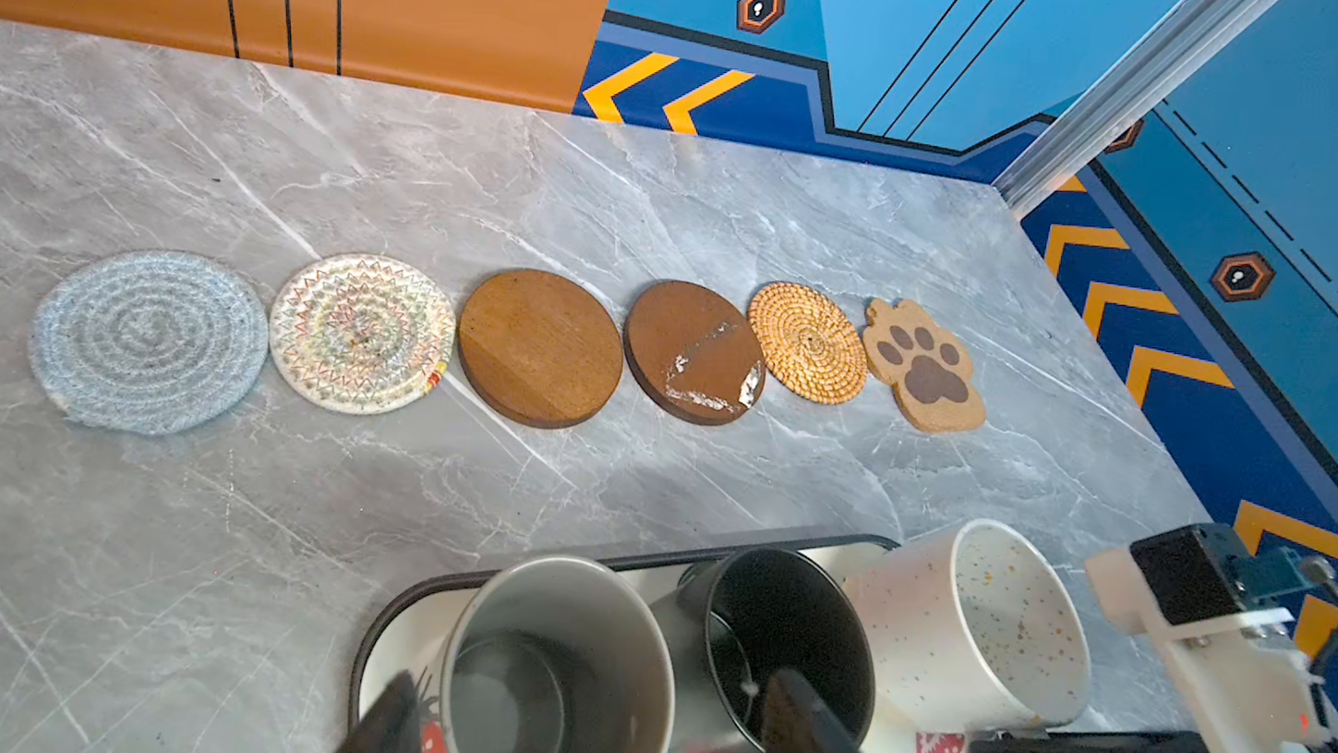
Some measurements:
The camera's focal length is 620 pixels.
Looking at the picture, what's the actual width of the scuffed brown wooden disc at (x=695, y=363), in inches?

4.2 inches

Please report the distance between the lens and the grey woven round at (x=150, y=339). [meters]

0.327 meters

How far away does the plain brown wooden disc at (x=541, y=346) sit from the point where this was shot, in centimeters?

40.2 centimeters

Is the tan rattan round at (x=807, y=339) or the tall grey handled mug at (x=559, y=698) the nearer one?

the tall grey handled mug

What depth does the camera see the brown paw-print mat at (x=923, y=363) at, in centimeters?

52.8 centimeters

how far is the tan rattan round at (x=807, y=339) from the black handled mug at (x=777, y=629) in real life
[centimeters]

24.5 centimeters

